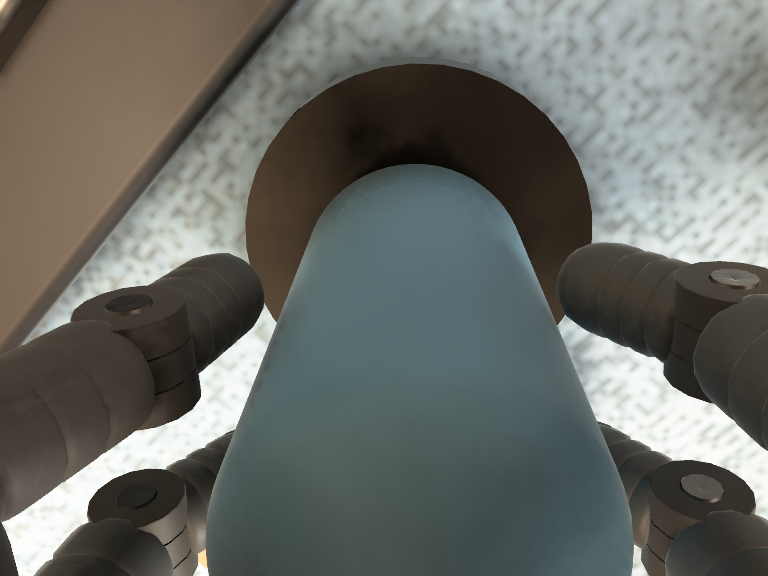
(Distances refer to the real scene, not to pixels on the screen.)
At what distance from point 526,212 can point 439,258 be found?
0.243 ft

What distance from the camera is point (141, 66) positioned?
0.166 m

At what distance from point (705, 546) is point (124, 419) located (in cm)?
8.6

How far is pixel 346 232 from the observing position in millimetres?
140

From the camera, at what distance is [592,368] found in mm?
220

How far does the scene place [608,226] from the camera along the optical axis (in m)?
0.202

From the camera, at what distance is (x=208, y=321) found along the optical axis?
0.112m

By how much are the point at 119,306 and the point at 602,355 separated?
155 mm

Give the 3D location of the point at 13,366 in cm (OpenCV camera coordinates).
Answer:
(-4.5, 1.0, 8.8)

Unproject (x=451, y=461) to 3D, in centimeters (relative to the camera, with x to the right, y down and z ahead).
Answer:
(0.7, 1.9, 7.8)

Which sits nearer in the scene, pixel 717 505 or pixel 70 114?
pixel 717 505

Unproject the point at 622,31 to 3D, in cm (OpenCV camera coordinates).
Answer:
(6.0, -6.4, 18.2)

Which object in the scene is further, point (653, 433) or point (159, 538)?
point (653, 433)

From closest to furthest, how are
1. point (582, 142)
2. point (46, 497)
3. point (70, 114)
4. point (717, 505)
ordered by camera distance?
point (717, 505) < point (70, 114) < point (582, 142) < point (46, 497)

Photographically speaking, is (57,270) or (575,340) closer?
(57,270)

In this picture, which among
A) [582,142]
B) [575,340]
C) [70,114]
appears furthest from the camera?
[575,340]

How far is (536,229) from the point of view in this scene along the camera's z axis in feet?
0.612

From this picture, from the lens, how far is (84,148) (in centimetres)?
17.4

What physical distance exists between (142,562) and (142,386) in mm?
33

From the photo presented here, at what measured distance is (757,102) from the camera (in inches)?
7.39

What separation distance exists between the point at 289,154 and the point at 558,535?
126 millimetres

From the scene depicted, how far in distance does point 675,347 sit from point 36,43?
0.150 m

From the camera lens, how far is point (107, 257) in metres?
0.211
